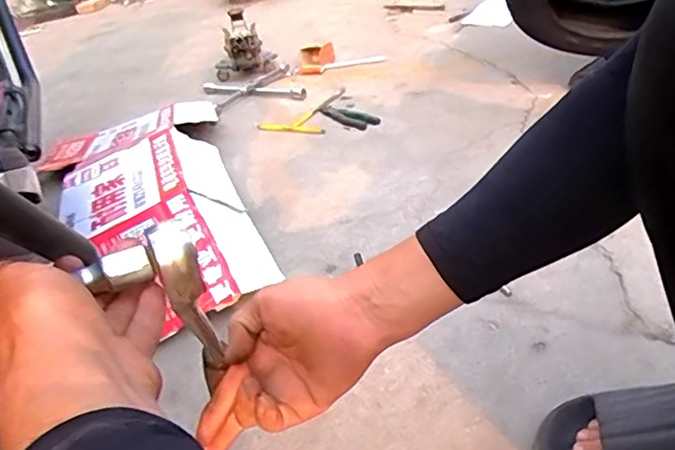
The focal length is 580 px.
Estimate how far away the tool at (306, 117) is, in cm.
149.9
